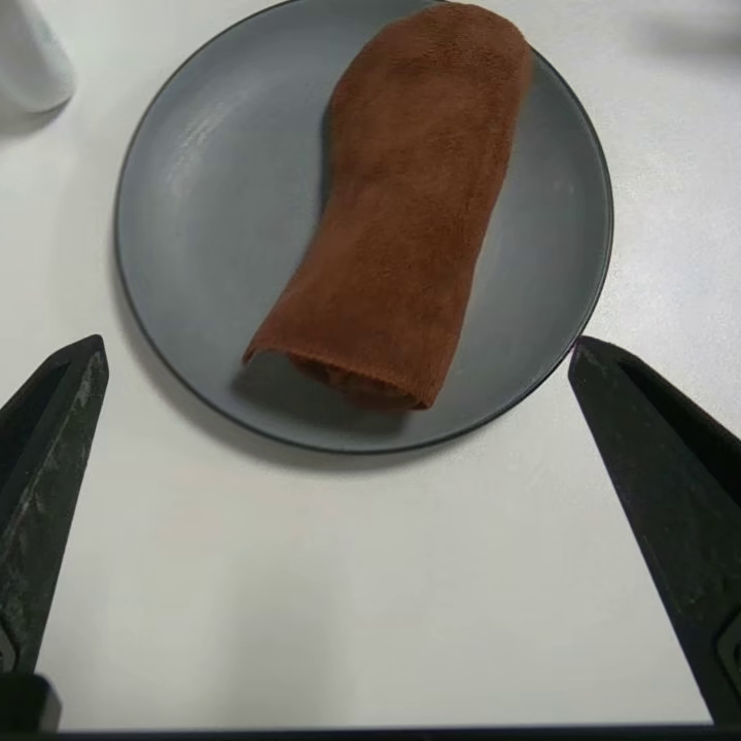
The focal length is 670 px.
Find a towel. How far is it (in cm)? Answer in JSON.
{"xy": [364, 320], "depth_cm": 26.5}
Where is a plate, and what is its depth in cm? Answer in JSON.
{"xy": [222, 178], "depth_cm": 32.9}
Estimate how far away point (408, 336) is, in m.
0.265
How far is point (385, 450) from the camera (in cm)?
28.9
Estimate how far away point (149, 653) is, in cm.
30.0
